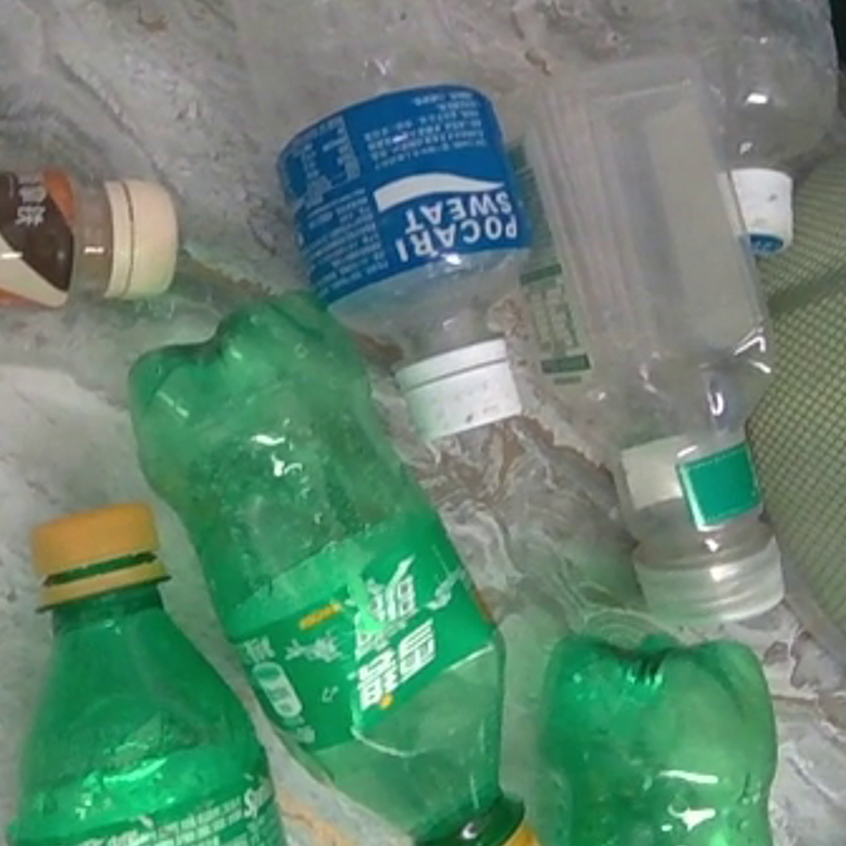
Q1. To bring the white cap at (467, 389) over to the orange cap at (109, 540), does the robot need to move it down or up in the image?
A1. down

Q2. Which way do you shift the gripper sideways to widen the gap between it and the orange cap at (109, 540)?
A2. right

Q3. To bring the orange cap at (109, 540) to the white cap at (467, 389), should the robot move it toward the left or the right side of the image?
A3. right

Q4. Assuming the fingertips can cover 11 in in a straight line, is the green bottle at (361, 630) close enough for them to reach?
A4. yes

